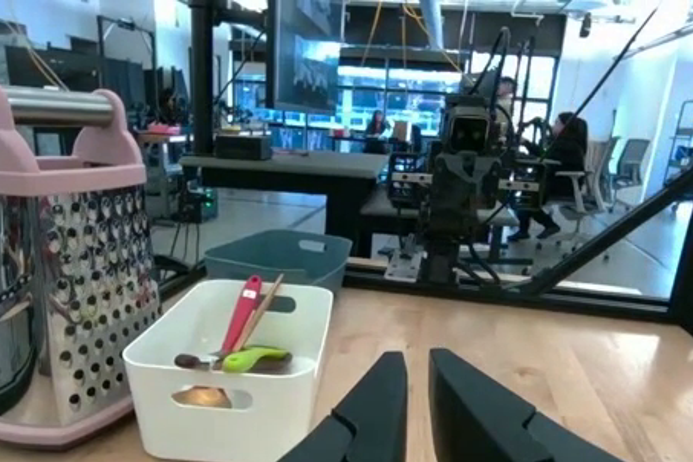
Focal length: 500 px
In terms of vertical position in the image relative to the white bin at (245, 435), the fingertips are further up.
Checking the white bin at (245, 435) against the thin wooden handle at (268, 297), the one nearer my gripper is the white bin.
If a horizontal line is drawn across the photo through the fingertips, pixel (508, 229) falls above it.
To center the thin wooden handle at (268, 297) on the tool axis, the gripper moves 10.8 cm left and 12.6 cm down.
